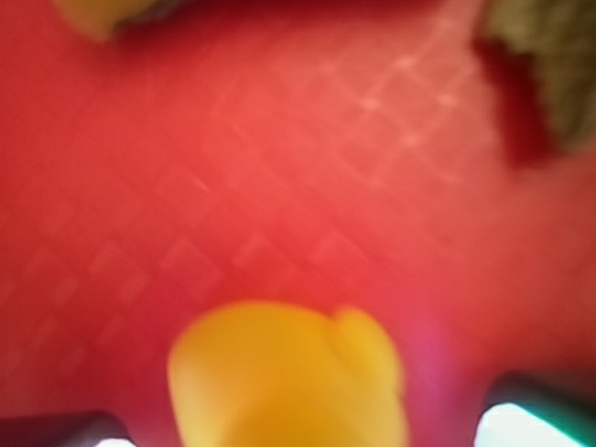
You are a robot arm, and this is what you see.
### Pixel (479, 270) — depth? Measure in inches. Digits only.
2.8

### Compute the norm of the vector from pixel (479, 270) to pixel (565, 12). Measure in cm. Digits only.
4.2

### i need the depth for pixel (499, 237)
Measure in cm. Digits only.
7.1

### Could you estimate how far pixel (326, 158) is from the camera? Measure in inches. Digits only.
2.9

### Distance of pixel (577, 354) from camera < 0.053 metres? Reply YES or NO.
NO.

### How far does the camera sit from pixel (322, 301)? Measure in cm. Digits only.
7.4

